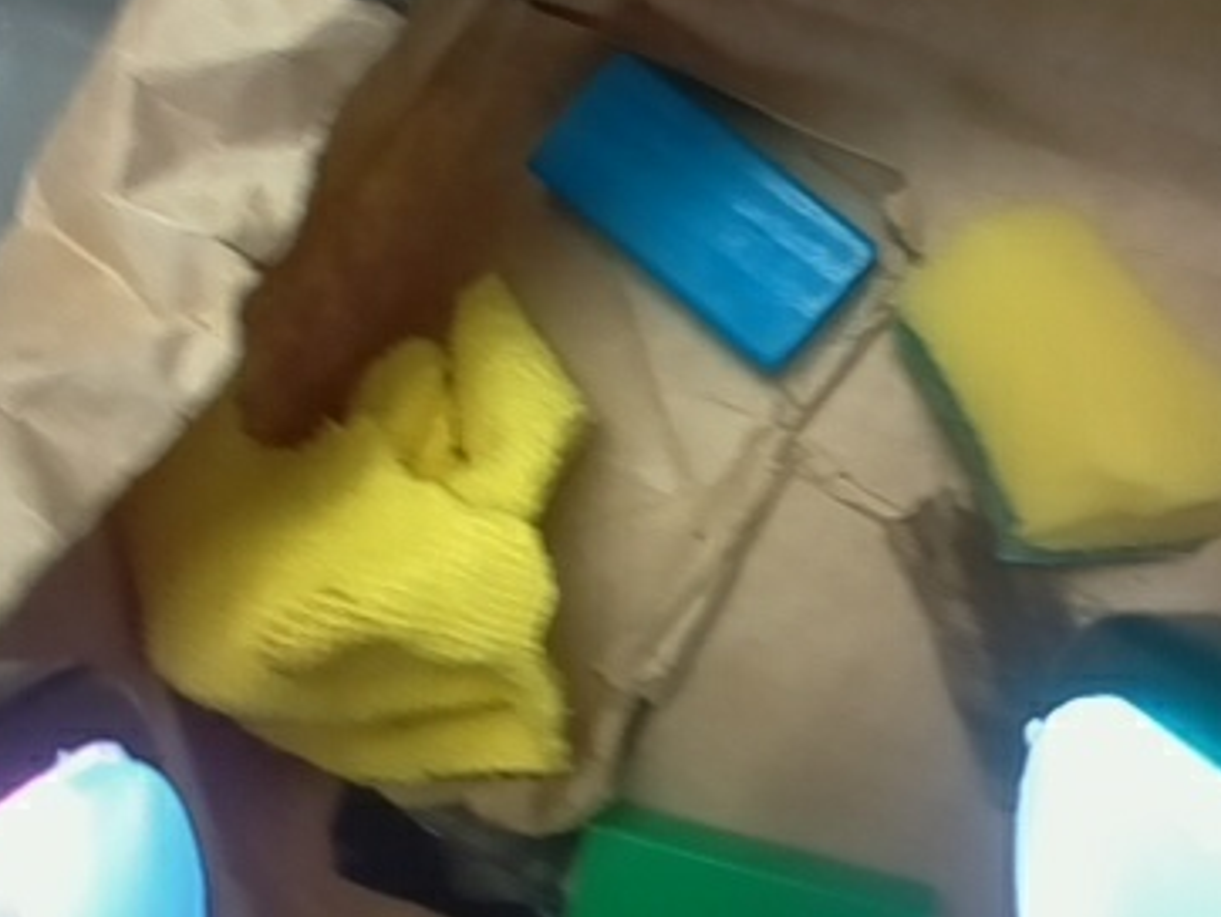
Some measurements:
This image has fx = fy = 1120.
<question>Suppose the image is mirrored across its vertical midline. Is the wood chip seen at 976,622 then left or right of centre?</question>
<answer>left</answer>
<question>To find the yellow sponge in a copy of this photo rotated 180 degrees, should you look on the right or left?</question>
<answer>left</answer>
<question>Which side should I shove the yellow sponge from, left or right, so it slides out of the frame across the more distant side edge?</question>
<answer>right</answer>
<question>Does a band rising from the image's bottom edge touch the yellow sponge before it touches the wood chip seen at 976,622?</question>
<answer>no</answer>
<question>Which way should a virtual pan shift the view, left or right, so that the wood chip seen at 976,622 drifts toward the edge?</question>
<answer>left</answer>
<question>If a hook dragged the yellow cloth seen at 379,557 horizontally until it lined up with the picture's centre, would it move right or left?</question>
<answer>right</answer>
